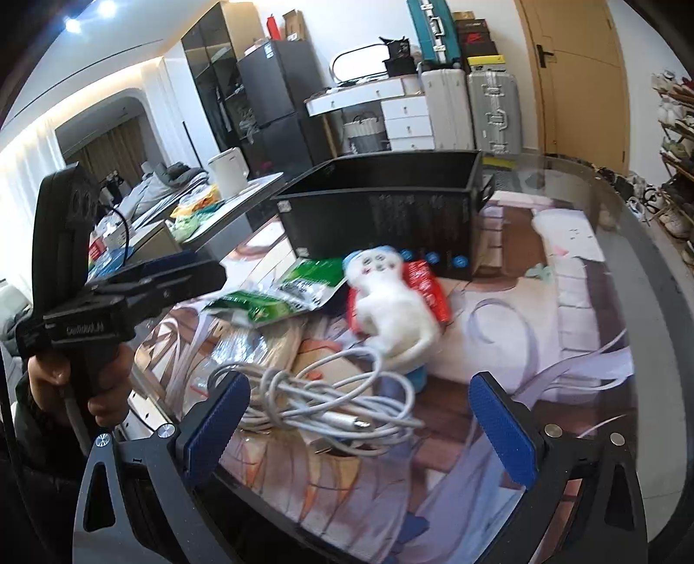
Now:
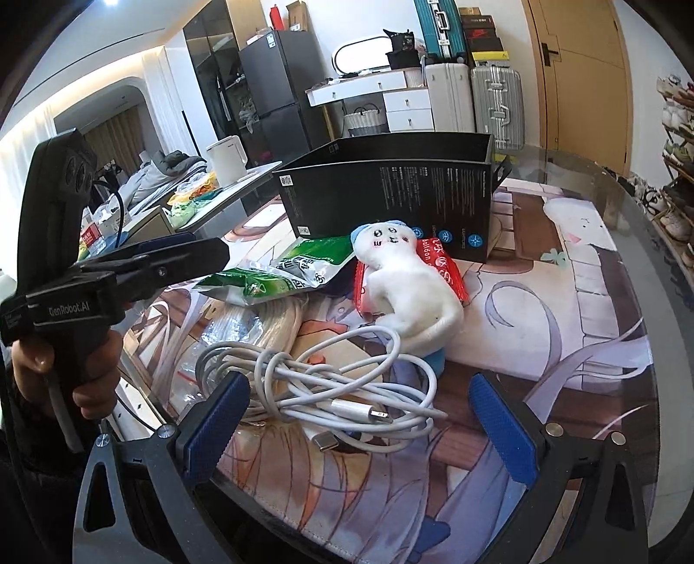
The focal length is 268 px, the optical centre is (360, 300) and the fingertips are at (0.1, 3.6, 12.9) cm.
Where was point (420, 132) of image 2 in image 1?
[411, 153]
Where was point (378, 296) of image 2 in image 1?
[365, 321]
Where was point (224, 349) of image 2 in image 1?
[232, 367]
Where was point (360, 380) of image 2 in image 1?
[349, 395]
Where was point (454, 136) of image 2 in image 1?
[442, 157]
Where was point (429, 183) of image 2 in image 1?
[415, 210]
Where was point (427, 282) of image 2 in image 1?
[408, 309]
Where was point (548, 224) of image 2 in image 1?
[535, 238]
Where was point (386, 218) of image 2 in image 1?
[376, 243]
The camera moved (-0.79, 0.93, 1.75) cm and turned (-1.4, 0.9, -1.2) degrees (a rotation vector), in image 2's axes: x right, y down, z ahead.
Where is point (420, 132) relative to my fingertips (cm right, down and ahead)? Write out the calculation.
Same point in image 1: (411, 153)
Lens distortion: too large to triangulate
Depth by eye ≈ 22.6 cm
Right of the camera ≈ 6.1 cm
Down from the camera ≈ -17.0 cm
From the fingertips = (right, down, depth) − fingertips = (6.1, -17.0, 22.6) − (0.1, 3.6, 12.9) = (6.0, -20.6, 9.7) cm
Would the fingertips close on that exact spot? no
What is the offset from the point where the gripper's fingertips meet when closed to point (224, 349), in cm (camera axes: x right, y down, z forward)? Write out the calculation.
Same point in image 1: (232, 367)
Lens distortion: too large to triangulate
Depth by eye ≈ 11.9 cm
Right of the camera ≈ -6.8 cm
Down from the camera ≈ 2.4 cm
From the fingertips = (right, down, depth) − fingertips = (-6.8, 2.4, 11.9) − (0.1, 3.6, 12.9) = (-6.9, -1.2, -1.0) cm
Would the fingertips close on that exact spot? no
